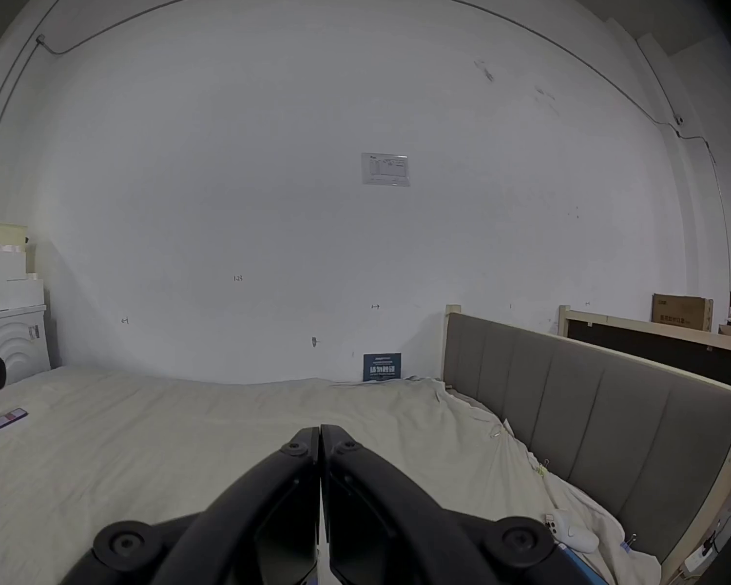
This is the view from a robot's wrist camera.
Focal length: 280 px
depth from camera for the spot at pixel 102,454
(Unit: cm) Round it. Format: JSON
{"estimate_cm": 39}

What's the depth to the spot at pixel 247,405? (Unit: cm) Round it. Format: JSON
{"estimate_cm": 85}

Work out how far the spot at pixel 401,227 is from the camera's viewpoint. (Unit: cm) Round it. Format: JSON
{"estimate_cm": 126}

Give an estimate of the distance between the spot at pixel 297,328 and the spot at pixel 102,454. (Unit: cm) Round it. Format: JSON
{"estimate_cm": 90}

